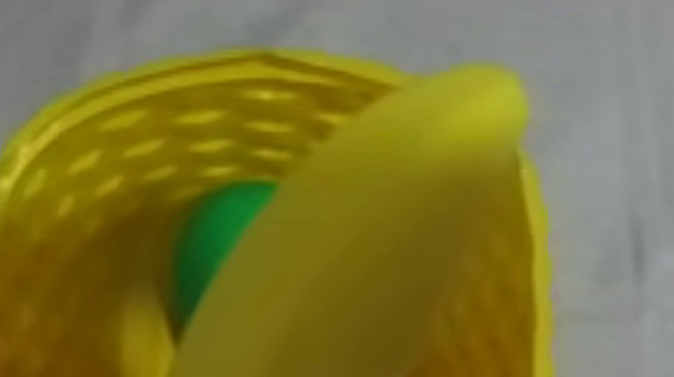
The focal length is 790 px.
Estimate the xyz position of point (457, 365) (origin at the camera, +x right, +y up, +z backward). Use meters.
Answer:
(0.047, -0.067, -0.295)

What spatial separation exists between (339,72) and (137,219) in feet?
0.358

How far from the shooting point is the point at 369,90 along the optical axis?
289 mm

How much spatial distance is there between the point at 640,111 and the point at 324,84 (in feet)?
0.678

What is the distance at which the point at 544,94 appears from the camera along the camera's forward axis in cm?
40.6

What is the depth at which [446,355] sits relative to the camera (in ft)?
0.992

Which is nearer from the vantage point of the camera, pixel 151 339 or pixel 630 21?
pixel 151 339

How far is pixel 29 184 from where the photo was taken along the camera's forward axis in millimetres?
268

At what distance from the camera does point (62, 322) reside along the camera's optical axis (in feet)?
0.966

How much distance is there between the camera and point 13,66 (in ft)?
1.297

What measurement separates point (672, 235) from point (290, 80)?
8.75 inches

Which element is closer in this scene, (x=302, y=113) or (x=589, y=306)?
(x=302, y=113)

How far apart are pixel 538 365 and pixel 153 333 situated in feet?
0.571

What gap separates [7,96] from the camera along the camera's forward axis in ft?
1.277

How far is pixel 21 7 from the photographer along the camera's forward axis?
1.340 ft

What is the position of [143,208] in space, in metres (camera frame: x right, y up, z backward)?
(-0.081, -0.008, -0.324)

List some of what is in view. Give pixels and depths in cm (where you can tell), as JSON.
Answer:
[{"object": "green fruit", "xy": [218, 243]}, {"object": "yellow basket", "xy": [37, 345], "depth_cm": 27.4}, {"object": "banana", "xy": [332, 325]}]
